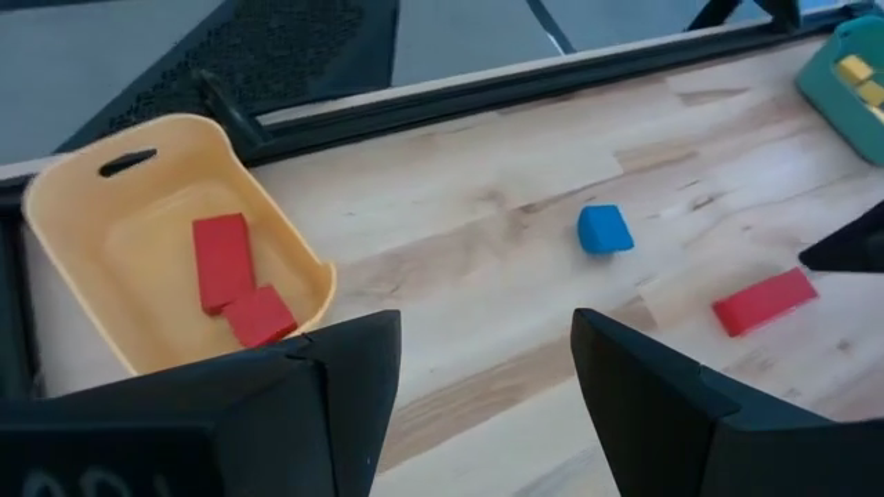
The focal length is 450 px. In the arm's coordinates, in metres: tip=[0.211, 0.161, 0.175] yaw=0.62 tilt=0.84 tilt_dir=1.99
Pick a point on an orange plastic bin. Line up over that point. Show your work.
Orange plastic bin: at (115, 202)
Where the gripper would land: (394, 420)
Error right in the picture ≈ -0.181 m
Error up in the picture ≈ 0.117 m
Picture right, in the arm's axes = (cos(yaw), sin(yaw)) = (cos(0.62), sin(0.62)) = (0.814, 0.581)
Picture up, in the arm's axes = (-sin(yaw), cos(yaw)) = (-0.581, 0.814)
Move = error right · picture right + error up · picture up = -0.181 · (0.814, 0.581) + 0.117 · (-0.581, 0.814) = (-0.215, -0.010) m
New position = tip + move = (0.211, 0.161) + (-0.215, -0.010) = (-0.004, 0.151) m
Length of the move = √((-0.215)² + (-0.010)²) = 0.215 m
Already lined up (within 0.02 m)? 0.215 ≥ 0.02, so no
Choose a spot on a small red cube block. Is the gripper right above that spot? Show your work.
Small red cube block: at (258, 316)
Where the gripper would land: (394, 420)
Error right in the picture ≈ -0.084 m
Error up in the picture ≈ 0.050 m
Picture right, in the arm's axes = (cos(yaw), sin(yaw)) = (cos(0.62), sin(0.62)) = (0.814, 0.581)
Picture up, in the arm's axes = (-sin(yaw), cos(yaw)) = (-0.581, 0.814)
Move = error right · picture right + error up · picture up = -0.084 · (0.814, 0.581) + 0.050 · (-0.581, 0.814) = (-0.097, -0.008) m
New position = tip + move = (0.211, 0.161) + (-0.097, -0.008) = (0.114, 0.153) m
Length of the move = √((-0.097)² + (-0.008)²) = 0.097 m
Lined up (within 0.02 m)? 0.097 ≥ 0.02, so no
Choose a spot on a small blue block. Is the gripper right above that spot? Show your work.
Small blue block: at (602, 232)
Where the gripper would land: (394, 420)
Error right in the picture ≈ 0.147 m
Error up in the picture ≈ 0.136 m
Picture right, in the arm's axes = (cos(yaw), sin(yaw)) = (cos(0.62), sin(0.62)) = (0.814, 0.581)
Picture up, in the arm's axes = (-sin(yaw), cos(yaw)) = (-0.581, 0.814)
Move = error right · picture right + error up · picture up = 0.147 · (0.814, 0.581) + 0.136 · (-0.581, 0.814) = (0.041, 0.196) m
New position = tip + move = (0.211, 0.161) + (0.041, 0.196) = (0.252, 0.357) m
Length of the move = √(0.041² + 0.196²) = 0.200 m
Lined up (within 0.02 m)? 0.200 ≥ 0.02, so no
